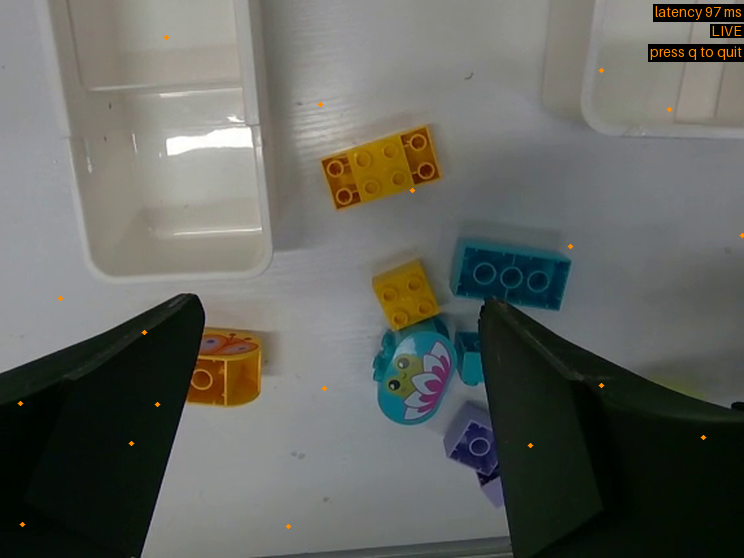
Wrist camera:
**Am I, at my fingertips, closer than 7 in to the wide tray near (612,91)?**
No

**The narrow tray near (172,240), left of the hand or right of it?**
Left

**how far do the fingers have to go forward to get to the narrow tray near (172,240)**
Around 4.7 in

